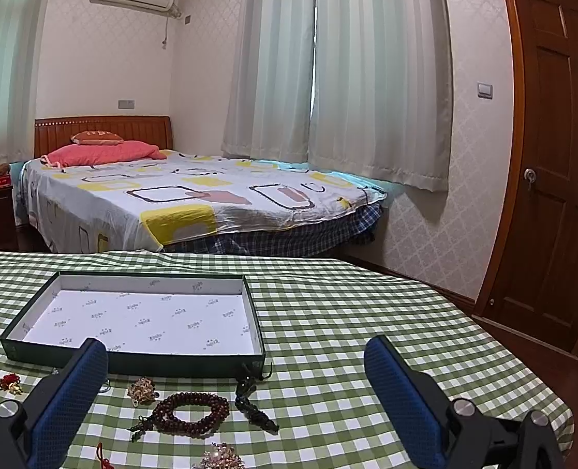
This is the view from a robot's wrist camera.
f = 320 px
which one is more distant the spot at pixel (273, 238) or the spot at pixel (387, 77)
spot at pixel (387, 77)
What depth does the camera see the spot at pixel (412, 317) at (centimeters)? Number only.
52.2
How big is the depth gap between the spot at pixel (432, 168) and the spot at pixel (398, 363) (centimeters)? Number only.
143.4
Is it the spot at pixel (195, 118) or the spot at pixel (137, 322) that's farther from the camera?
spot at pixel (195, 118)
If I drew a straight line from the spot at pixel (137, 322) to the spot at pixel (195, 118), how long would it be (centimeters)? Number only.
266.4
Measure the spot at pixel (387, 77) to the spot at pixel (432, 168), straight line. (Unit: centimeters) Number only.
55.7
